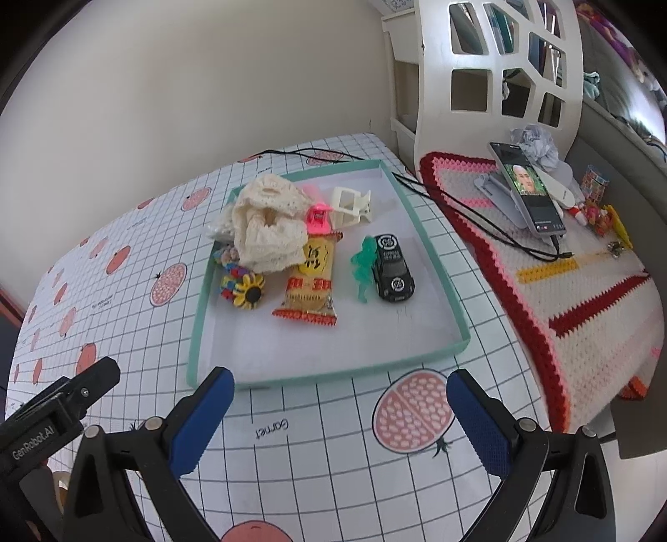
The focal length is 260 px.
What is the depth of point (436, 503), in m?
0.130
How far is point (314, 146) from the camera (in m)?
0.458
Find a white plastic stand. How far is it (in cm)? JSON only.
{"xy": [350, 206], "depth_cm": 28.1}
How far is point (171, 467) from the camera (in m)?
0.048
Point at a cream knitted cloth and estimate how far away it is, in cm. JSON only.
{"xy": [267, 221], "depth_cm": 22.8}
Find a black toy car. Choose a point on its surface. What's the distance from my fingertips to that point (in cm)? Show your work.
Where the fingertips would meet: pixel (339, 364), depth ≈ 12.9 cm
Black toy car: pixel (391, 266), depth ≈ 22.1 cm
Forward = object depth − fingertip depth = 22.1 − 12.9 = 9.2 cm
Right of the fingertips ≈ 4.6 cm
Down from the fingertips ≈ -6.0 cm
Distance = √(forward² + right² + down²) = √(9.2² + 4.6² + (-6.0)²) = 11.9 cm
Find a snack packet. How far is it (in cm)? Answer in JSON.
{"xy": [310, 280], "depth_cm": 22.5}
